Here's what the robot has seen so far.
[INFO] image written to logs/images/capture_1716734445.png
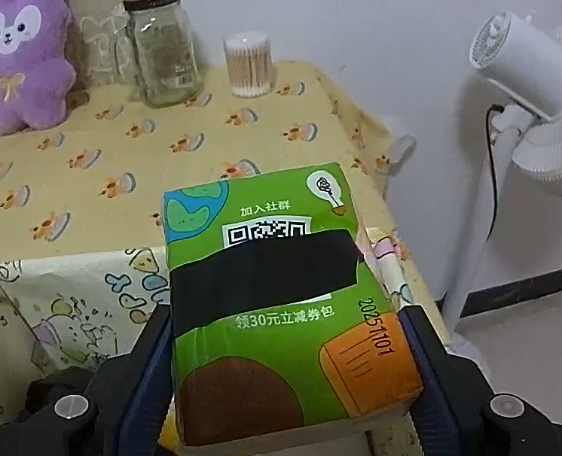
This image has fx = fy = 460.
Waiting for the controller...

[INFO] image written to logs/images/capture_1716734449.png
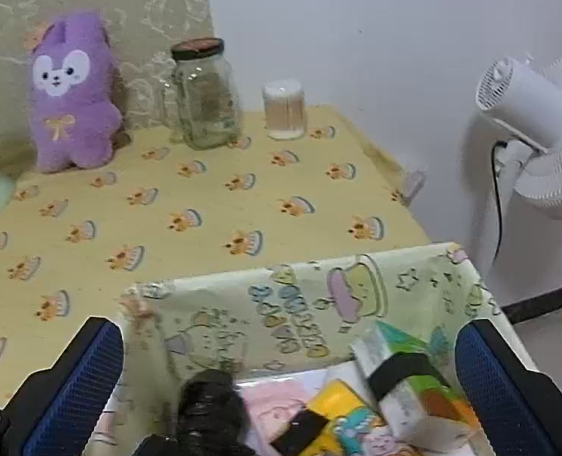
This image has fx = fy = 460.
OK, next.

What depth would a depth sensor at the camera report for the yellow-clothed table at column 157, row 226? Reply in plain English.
The yellow-clothed table at column 157, row 226 sits 0.477 m from the camera.
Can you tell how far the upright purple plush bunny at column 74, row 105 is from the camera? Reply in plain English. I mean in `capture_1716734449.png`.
Seen from the camera, the upright purple plush bunny at column 74, row 105 lies at a depth of 0.562 m.
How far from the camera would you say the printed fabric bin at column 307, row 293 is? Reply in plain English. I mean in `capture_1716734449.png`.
Looking through the camera, the printed fabric bin at column 307, row 293 is about 0.260 m away.
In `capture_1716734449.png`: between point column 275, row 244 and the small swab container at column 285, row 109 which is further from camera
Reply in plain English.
Of point column 275, row 244 and the small swab container at column 285, row 109, the more distant from the viewpoint is the small swab container at column 285, row 109.
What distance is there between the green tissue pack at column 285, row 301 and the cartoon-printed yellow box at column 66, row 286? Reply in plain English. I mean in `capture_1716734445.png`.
The real-world distance between the green tissue pack at column 285, row 301 and the cartoon-printed yellow box at column 66, row 286 is approximately 0.135 m.
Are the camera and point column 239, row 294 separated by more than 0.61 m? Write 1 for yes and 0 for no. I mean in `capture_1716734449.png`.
0
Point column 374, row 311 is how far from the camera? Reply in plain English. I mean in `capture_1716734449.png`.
The camera depth at point column 374, row 311 is 0.271 m.
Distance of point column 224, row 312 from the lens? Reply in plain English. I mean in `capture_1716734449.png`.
Relative to the camera, point column 224, row 312 sits at a depth of 0.259 m.
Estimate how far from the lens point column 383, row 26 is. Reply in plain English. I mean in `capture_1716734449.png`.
From where the picture was taken, point column 383, row 26 is about 0.674 m away.
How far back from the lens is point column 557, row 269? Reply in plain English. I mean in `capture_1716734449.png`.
The camera sees point column 557, row 269 at a depth of 1.101 m.
